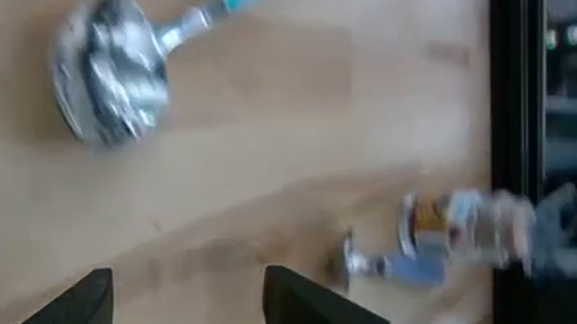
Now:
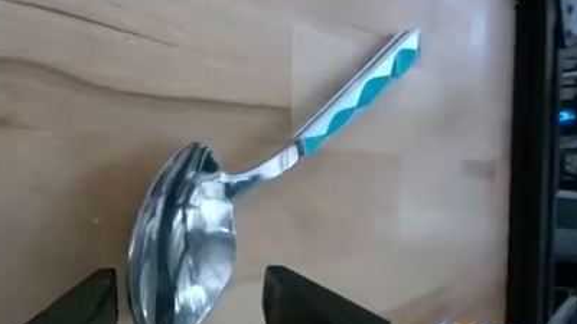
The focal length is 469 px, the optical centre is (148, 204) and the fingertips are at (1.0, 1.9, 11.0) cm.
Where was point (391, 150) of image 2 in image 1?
[338, 22]
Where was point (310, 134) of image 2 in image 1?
out of view
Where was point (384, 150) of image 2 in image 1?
[330, 21]
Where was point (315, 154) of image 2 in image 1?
[244, 17]
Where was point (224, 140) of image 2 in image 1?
[153, 0]
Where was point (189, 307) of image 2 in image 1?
[126, 116]
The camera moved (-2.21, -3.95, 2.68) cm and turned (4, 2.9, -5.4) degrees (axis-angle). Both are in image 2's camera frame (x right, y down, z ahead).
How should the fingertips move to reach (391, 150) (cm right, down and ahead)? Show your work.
Same point in image 1: (338, 22)
Lens distortion: small
Corrected for the turn = (338, 22) rotated by (-4, -2.9, 5.4) degrees = (321, 78)
Shift in y = 78 − 150 = -72 px
Pixels from centre = 78 − 204 = -126 px
Depth = (focal length × move down − pixels from centre × move ahead) ÷ shift = (469 × (-3.95) − (-126) × 2.68) ÷ (-72) = (-1852.55 − (-337.68)) ÷ (-72) = -1514.87 ÷ (-72) = 21.0 cm
Right of the camera = (x − centre x) × depth ÷ focal length = (391 − 148) × 21.0 ÷ 469 = 10.9 cm
Down from the camera = (y − centre y) × depth ÷ focal length = (150 − 204) × 21.0 ÷ 469 = -2.4 cm
From the fingertips = (right, down, depth) − fingertips = (10.9, -2.4, 21.0) − (1.0, 1.9, 11.0) = (9.9, -4.3, 10.0) cm
Is that point where the fingertips would close? no
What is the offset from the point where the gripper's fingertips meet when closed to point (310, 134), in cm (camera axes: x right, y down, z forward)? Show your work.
Same point in image 1: out of view, so can't triangulate
Depth by eye ≈ 15.1 cm
Right of the camera = (x − centre x) × depth ÷ focal length = (310 − 148) × 15.1 ÷ 469 = 5.2 cm
Down from the camera = (y − centre y) × depth ÷ focal length = (134 − 204) × 15.1 ÷ 469 = -2.3 cm
From the fingertips = (right, down, depth) − fingertips = (5.2, -2.3, 15.1) − (1.0, 1.9, 11.0) = (4.2, -4.2, 4.1) cm
Is that point where the fingertips would close? no
